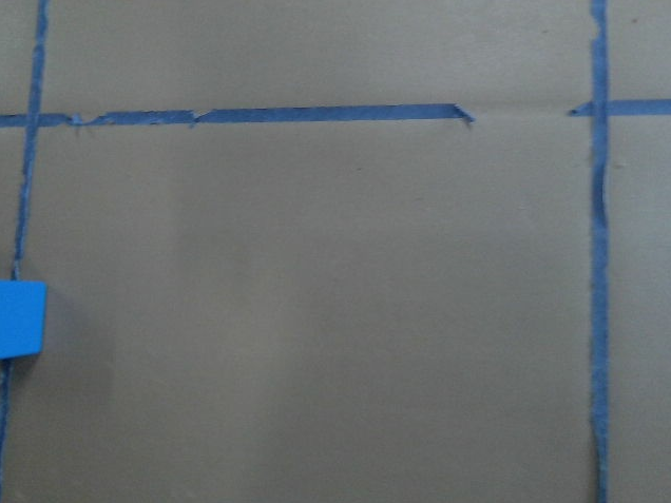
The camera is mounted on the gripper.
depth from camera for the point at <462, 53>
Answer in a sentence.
The range from the camera to the point at <462, 53> is 12.7 in.
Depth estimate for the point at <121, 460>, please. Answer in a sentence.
Judging by eye, the point at <121, 460> is 13.0 in from the camera.
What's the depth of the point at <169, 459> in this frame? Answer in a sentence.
Relative to the camera, the point at <169, 459> sits at a depth of 12.8 in.
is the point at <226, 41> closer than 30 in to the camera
yes
